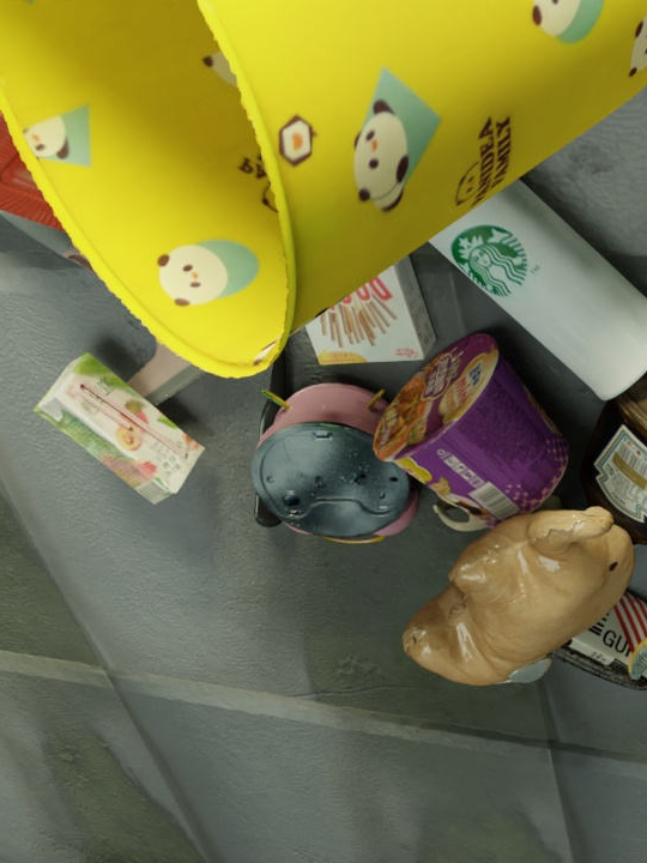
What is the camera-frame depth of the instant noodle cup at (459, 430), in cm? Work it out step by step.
Opposite edges: (431, 358), (536, 509)
Actual span across the view: about 12.6 cm
Span in pixels = sqrt((536 - 431)^2 + (509 - 358)^2) = 184 px
Focal length: about 1100 px
Depth = focal length * actual span / span in pixels = 1100 * 12.6 / 184 = 75.3 cm
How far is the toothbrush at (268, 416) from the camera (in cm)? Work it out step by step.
Opposite edges: (281, 354), (266, 528)
Actual span across the view: about 13.6 cm
Span in pixels = sqrt((281 - 266)^2 + (528 - 354)^2) = 175 px
Depth = focal length * actual span / span in pixels = 1100 * 13.6 / 175 = 85.5 cm
